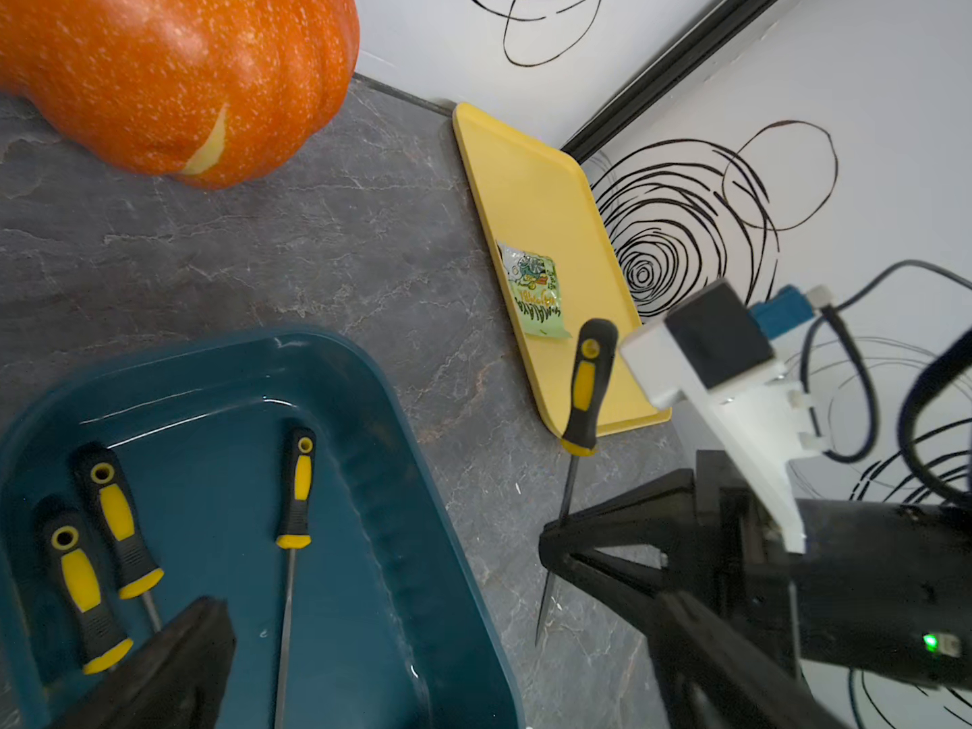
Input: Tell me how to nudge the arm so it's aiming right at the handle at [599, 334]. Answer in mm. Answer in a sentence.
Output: In the plane perpendicular to the gripper's axis, the tool must move to align with the handle at [599, 334] by 68 mm to the right and 9 mm up.
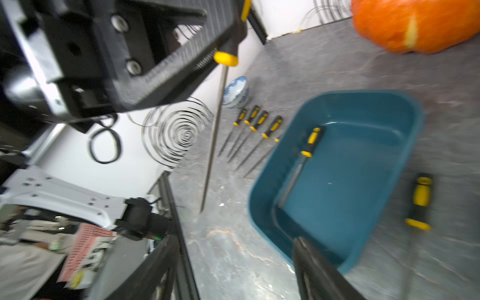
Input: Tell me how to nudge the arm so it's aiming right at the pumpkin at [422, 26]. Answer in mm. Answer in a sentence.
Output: In the plane perpendicular to the gripper's axis, the tool must move to align with the pumpkin at [422, 26] by 248 mm to the right and 125 mm up.
